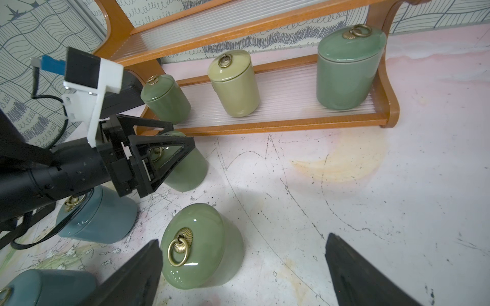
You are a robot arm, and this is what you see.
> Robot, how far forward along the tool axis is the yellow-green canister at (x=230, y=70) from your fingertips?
0.235 m.
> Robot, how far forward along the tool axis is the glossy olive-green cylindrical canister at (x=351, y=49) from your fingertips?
0.184 m.
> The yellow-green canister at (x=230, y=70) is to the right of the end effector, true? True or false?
False.
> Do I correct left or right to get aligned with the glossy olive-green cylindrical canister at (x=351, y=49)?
Right.
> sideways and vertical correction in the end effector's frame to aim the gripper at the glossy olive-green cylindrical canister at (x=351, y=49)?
0.135 m to the right / 0.097 m up.
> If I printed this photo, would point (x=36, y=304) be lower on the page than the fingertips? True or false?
True.
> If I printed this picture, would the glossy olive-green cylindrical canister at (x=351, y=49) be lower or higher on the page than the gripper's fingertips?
Higher.
